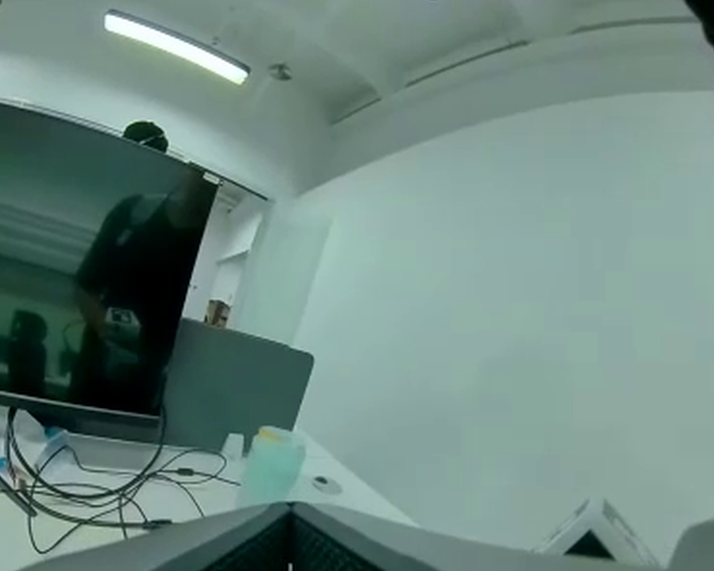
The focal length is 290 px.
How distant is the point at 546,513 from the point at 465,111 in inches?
95.20

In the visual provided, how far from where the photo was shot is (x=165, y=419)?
1.281 ft

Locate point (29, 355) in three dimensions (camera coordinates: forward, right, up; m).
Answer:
(0.195, -0.359, -0.053)

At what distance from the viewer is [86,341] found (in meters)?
0.25

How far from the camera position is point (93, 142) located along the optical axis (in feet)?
0.90

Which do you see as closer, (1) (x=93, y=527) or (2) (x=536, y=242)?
(1) (x=93, y=527)

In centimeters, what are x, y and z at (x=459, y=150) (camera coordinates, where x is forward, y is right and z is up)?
(172.2, 60.3, 79.5)

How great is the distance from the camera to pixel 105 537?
15.8 cm

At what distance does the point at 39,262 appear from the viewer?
0.719 ft

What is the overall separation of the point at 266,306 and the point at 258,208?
3.762ft

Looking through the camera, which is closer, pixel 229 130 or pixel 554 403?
pixel 554 403

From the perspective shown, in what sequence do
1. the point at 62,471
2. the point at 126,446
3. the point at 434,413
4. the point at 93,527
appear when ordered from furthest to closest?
the point at 434,413
the point at 126,446
the point at 62,471
the point at 93,527

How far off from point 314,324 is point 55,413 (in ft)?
6.28

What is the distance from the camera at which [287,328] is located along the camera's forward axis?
2347 millimetres

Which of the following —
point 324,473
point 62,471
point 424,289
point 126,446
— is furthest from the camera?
point 424,289

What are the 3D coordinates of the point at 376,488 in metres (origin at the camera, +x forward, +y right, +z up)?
(1.204, 0.134, -0.965)

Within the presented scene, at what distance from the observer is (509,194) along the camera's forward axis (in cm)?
139.0

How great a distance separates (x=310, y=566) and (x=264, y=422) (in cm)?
51.0

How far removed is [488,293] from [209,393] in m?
1.19

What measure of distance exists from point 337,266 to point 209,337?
1730 millimetres

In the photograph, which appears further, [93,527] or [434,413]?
[434,413]

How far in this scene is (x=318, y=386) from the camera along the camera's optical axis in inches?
71.60

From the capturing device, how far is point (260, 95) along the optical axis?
2905 mm
